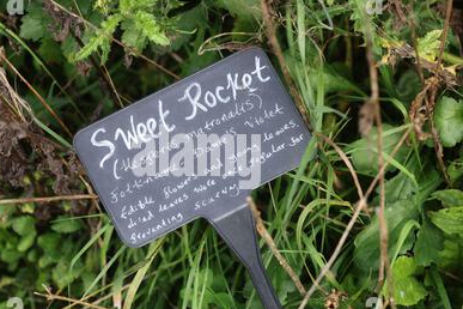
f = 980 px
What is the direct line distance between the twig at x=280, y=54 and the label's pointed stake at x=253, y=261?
roughly 0.147 meters

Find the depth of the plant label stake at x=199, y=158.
roughly 0.673 meters

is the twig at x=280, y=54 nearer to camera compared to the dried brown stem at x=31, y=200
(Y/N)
Y

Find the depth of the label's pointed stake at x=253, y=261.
roughly 0.666 meters

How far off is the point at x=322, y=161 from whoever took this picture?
roughly 0.702 meters

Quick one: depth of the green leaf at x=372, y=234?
roughly 0.698 meters

